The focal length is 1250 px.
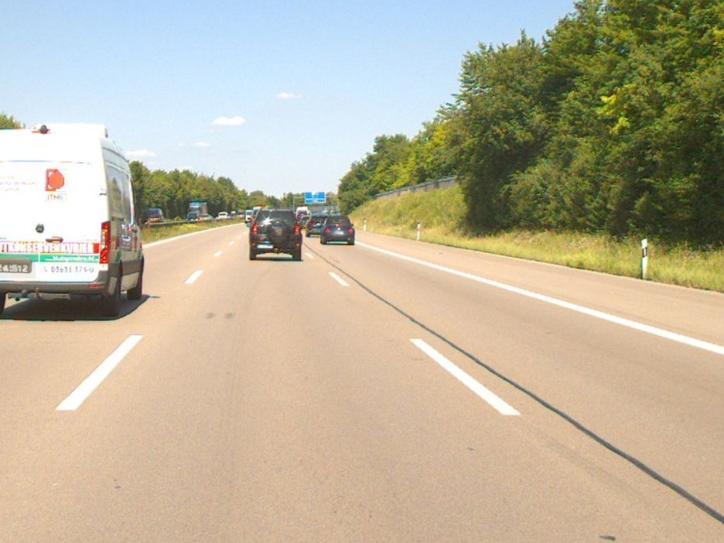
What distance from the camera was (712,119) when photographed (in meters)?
39.4

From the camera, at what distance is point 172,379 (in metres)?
11.4

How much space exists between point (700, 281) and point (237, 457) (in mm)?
23698

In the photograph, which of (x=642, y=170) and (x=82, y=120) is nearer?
(x=82, y=120)

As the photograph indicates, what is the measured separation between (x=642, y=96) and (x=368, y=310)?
25448 millimetres

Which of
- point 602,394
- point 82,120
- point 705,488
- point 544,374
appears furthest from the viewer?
point 82,120

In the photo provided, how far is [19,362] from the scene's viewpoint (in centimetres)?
1264

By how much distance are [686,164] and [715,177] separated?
6.23 ft

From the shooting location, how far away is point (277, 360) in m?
13.2

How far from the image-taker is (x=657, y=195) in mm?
43174

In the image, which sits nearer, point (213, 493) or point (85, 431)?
point (213, 493)

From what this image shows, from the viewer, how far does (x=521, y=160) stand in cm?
6732

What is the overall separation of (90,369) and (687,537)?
732 centimetres

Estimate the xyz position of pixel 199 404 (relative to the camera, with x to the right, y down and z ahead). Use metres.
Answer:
(-1.30, 1.02, 10.02)

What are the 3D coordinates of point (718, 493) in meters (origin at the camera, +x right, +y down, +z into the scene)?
(2.00, 1.19, 7.24)

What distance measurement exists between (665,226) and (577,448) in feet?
115

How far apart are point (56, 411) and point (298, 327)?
756cm

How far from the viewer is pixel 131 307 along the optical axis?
1982 cm

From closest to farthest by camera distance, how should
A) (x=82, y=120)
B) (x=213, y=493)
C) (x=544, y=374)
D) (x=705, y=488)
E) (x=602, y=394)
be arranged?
(x=213, y=493) → (x=705, y=488) → (x=602, y=394) → (x=544, y=374) → (x=82, y=120)

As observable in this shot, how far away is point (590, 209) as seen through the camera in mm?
51893

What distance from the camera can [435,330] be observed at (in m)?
17.1

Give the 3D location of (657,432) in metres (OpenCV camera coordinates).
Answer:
(2.10, 1.09, 9.15)

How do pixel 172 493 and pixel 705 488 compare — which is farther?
pixel 705 488
